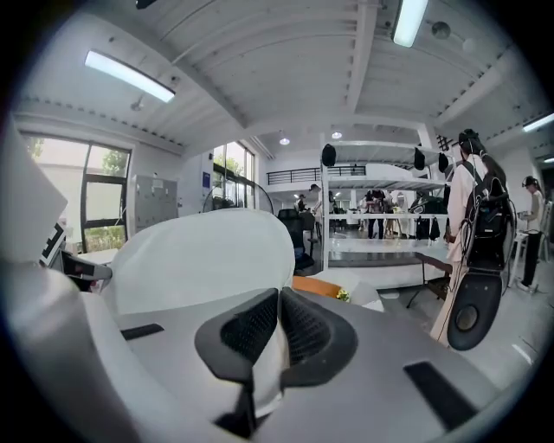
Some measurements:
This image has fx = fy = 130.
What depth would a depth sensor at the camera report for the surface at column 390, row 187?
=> Roughly 1.71m from the viewpoint.
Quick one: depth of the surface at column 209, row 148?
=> That's 2.69m.
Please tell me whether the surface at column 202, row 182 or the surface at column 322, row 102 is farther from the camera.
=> The surface at column 202, row 182 lies farther out.
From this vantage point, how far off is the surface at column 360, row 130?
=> I'd estimate 4.85m.
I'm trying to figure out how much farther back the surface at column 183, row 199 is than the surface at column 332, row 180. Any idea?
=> Around 1.26m, I think.
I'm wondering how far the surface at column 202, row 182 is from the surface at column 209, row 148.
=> My estimate is 1.39m.
